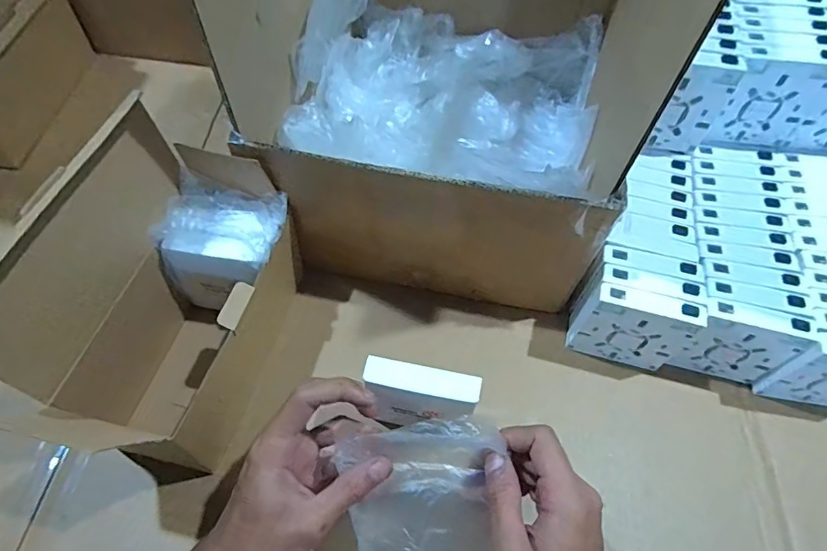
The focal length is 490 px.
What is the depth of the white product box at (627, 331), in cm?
43.4
